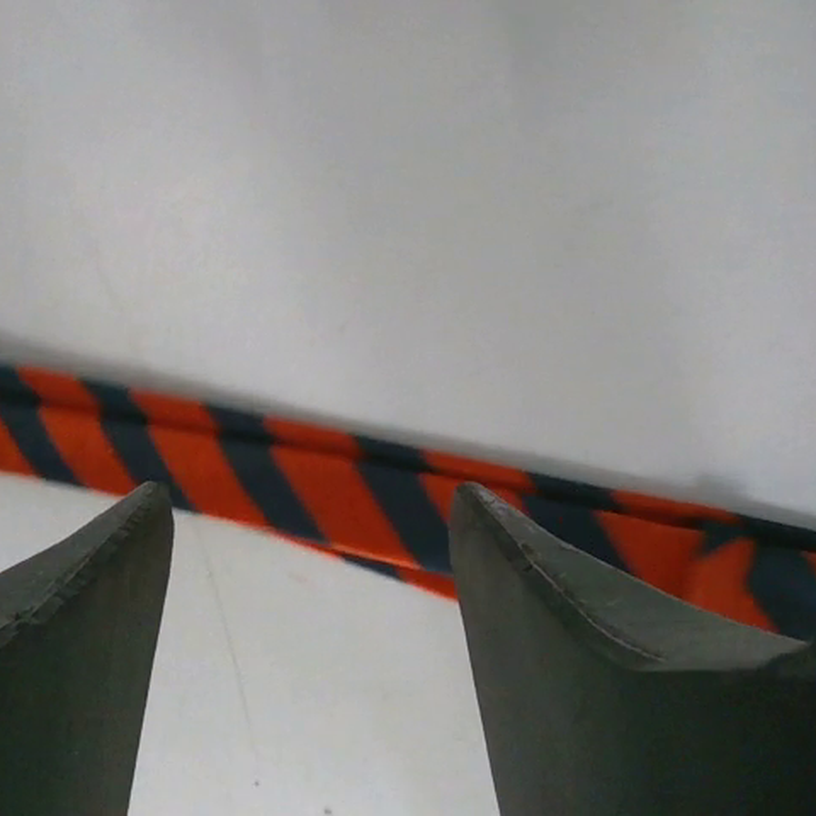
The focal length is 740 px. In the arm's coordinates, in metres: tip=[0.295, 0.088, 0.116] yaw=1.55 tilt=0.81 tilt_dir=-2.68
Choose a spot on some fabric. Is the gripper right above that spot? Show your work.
Fabric: at (347, 492)
Spot straight below the gripper: (455, 405)
Error right in the image ≈ -0.036 m
Error up in the image ≈ -0.033 m
Image right, in the arm's axes = (cos(yaw), sin(yaw)) = (cos(1.55), sin(1.55)) = (0.021, 1.000)
Image up, in the arm's axes = (-sin(yaw), cos(yaw)) = (-1.000, 0.021)
Move = error right × image right + error up × image up = -0.036 × (0.021, 1.000) + (-0.033) × (-1.000, 0.021) = (0.032, -0.037) m
Target = tip + move = (0.295, 0.088) + (0.032, -0.037) = (0.327, 0.051) m
Length of the move = √(0.032² + (-0.037)²) = 0.049 m
Lined up (within 0.02 m)? 0.049 ≥ 0.02, so no
